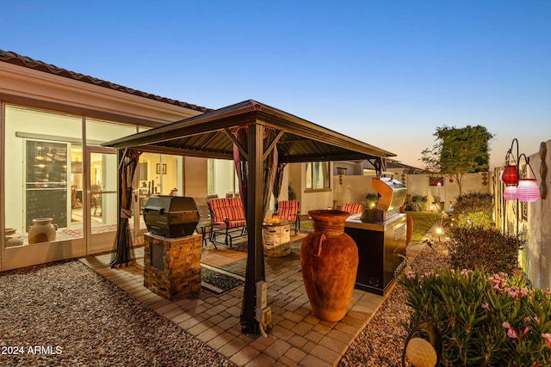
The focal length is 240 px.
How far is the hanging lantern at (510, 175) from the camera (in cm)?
349.4
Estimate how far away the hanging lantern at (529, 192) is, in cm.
289.6
